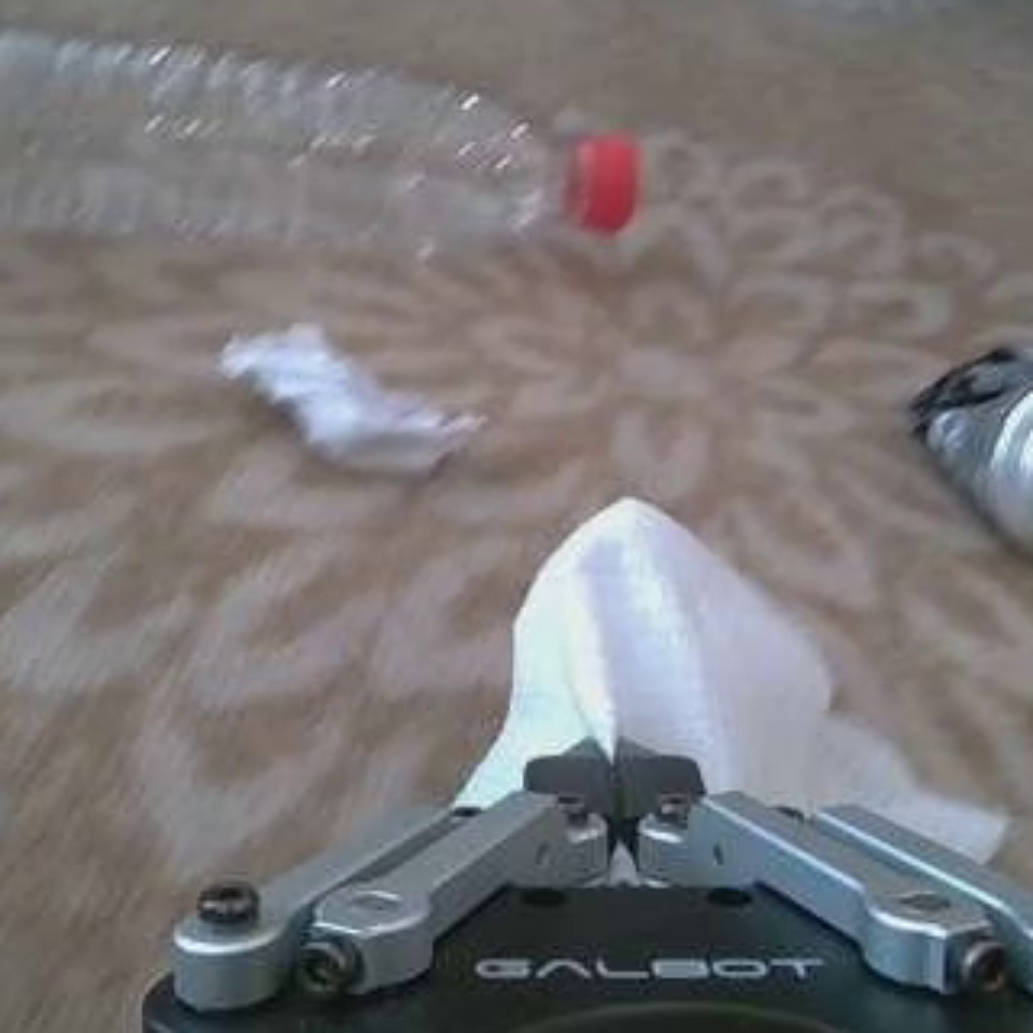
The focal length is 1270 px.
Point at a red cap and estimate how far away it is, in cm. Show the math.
Pixel: (605, 156)
Edges: (599, 230), (611, 137)
Size in the image = sqrt((611 - 599)**2 + (230 - 137)**2) = 94 px
Physical size ~ 3.0 cm
Distance = focal length * physical size / size in the image = 1270 * 3.0 / 94 = 40.5 cm
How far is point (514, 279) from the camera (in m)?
0.44
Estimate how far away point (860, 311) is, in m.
0.47
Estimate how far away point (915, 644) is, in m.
0.32
